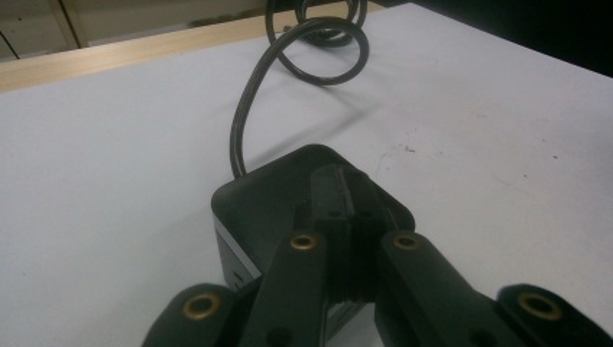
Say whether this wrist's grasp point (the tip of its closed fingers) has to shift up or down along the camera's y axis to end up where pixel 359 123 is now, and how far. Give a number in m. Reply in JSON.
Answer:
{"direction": "up", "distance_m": 0.048}

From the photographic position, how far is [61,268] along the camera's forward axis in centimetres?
14.7

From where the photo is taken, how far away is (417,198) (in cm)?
20.4

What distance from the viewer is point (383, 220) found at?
79mm

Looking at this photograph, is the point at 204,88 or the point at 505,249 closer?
the point at 505,249

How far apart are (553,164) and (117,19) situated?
1.457 metres

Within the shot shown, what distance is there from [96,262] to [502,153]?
28.2cm

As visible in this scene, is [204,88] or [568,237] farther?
[204,88]

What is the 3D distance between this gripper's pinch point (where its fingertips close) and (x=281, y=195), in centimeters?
1.9

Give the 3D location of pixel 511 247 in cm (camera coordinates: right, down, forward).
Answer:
(12.1, 4.4, 18.4)

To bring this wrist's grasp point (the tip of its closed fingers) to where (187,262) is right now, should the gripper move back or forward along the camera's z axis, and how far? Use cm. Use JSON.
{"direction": "forward", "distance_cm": 4.2}

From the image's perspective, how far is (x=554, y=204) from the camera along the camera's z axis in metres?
0.214

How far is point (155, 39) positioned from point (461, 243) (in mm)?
371

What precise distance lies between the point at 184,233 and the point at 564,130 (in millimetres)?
329

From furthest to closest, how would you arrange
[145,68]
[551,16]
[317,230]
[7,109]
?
1. [551,16]
2. [145,68]
3. [7,109]
4. [317,230]

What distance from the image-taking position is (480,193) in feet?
0.702

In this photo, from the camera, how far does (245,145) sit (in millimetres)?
221

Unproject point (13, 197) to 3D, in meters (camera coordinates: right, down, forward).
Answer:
(-0.161, 0.013, 0.171)

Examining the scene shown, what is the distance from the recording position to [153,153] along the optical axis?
0.673ft

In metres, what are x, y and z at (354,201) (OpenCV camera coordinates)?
(0.013, 0.008, 0.086)

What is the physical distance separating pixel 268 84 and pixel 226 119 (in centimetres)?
6.3

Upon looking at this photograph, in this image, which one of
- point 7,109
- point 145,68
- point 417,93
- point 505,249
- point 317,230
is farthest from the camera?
point 417,93

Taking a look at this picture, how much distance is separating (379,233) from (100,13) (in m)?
1.467

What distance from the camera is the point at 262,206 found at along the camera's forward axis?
4.44 inches

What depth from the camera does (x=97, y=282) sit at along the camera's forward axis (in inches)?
5.68

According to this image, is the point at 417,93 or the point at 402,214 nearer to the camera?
the point at 402,214

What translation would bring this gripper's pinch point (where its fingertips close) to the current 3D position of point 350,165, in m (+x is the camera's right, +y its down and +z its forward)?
(0.007, -0.011, 0.005)
